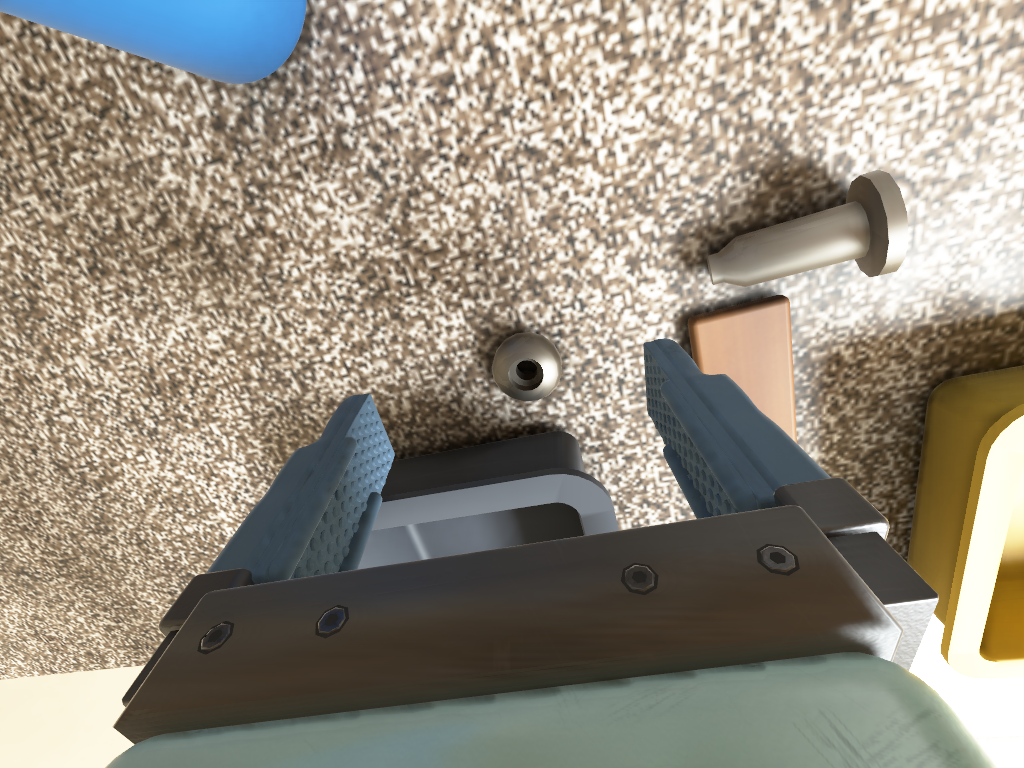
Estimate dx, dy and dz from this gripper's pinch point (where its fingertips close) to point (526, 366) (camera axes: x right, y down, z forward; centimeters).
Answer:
(0.7, -1.5, 5.1)

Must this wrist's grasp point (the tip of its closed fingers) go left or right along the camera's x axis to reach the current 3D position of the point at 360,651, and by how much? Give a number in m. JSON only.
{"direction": "left", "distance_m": 0.019}

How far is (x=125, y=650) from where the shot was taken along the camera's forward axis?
0.331m

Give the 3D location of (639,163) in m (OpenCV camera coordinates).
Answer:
(0.049, -0.085, 0.166)

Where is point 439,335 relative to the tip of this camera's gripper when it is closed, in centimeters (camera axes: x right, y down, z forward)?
(-3.4, -2.9, 4.9)

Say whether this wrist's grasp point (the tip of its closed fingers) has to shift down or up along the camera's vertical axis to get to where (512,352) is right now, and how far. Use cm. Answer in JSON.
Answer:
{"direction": "up", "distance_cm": 2.0}

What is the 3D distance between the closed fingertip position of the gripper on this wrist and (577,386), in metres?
0.062

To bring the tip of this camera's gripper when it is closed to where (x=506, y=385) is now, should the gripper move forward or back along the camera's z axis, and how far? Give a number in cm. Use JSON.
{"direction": "forward", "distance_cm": 4.1}

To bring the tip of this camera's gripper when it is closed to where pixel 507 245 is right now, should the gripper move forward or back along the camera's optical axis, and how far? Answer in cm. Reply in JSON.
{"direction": "forward", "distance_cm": 2.9}

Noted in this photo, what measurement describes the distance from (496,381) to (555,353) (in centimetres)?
3.0

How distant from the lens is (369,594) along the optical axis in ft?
0.208

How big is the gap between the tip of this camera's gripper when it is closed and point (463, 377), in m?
0.062

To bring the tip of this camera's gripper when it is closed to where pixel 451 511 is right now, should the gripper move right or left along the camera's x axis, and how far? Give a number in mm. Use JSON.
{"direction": "left", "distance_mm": 24}

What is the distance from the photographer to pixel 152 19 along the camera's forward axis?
111 millimetres

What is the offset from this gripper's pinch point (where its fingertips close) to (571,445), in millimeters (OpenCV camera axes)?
(29, 23, 50)

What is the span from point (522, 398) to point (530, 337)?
0.029 meters

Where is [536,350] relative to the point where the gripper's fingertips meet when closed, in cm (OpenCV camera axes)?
(1.1, -2.1, 3.3)

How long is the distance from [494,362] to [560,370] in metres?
0.030

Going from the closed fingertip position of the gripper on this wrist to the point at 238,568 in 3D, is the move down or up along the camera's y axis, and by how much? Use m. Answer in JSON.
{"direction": "down", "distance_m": 0.030}

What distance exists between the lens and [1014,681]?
1551 millimetres
